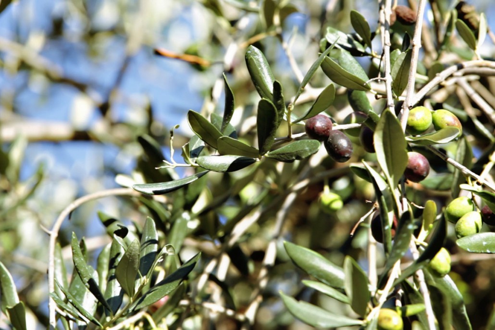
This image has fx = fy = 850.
* **depth reading for the green leaf at [391, 147]:** 44.0 centimetres
* **the point at [220, 143] distance from viewpoint:** 48.3 centimetres
* **depth reading for the olive cluster at [329, 137]:** 50.1 centimetres
* **the unripe green fruit at [440, 263] camera depth:** 47.4 centimetres
